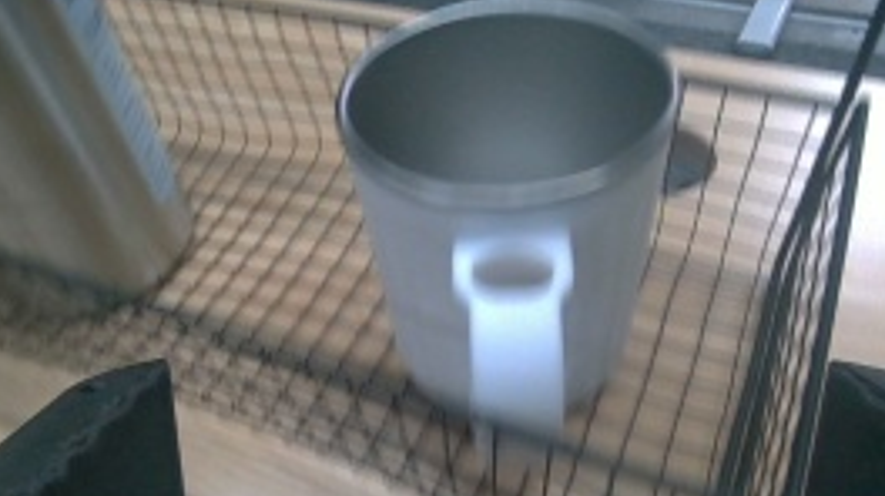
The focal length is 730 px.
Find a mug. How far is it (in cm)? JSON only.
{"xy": [507, 226], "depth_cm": 16.4}
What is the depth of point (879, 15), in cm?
18.8
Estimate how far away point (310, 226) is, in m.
0.314
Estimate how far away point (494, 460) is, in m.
0.234
